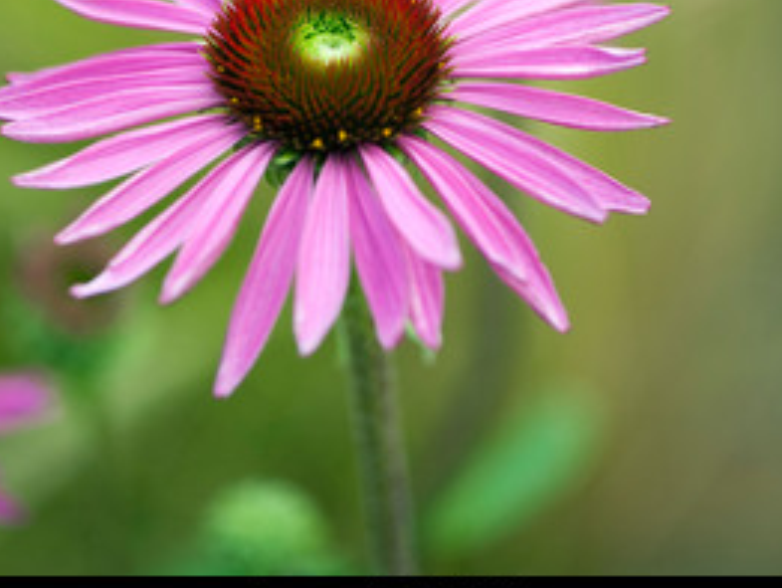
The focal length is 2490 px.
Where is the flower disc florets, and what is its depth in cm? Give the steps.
Position in the image: (329, 58)
Edges: (210, 61), (446, 52)
Apparent size = √((446 - 210)² + (61 - 52)²) = 236 px
Physical size ≈ 3.3 cm
Depth = focal length × physical size / apparent size = 2490 × 3.3 / 236 = 34.8 cm
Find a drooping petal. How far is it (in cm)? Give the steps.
Position in the image: (267, 279)
Edges: (222, 395), (308, 162)
Apparent size = √((308 - 222)² + (395 - 162)²) = 248 px
Physical size ≈ 3.3 cm
Depth = focal length × physical size / apparent size = 2490 × 3.3 / 248 = 33.1 cm
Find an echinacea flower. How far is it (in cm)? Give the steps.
Position in the image: (332, 94)
Edges: (4, 129), (643, 58)
Apparent size = √((643 - 4)² + (129 - 58)²) = 643 px
Physical size ≈ 8.8 cm
Depth = focal length × physical size / apparent size = 2490 × 8.8 / 643 = 34.1 cm
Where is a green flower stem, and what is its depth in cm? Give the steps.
Position in the image: (377, 443)
Edges: (353, 291), (398, 574)
Apparent size = √((398 - 353)² + (574 - 291)²) = 287 px
Physical size ≈ 4.2 cm
Depth = focal length × physical size / apparent size = 2490 × 4.2 / 287 = 36.4 cm
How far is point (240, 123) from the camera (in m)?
0.347
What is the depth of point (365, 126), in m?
0.342
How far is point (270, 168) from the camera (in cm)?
34.4
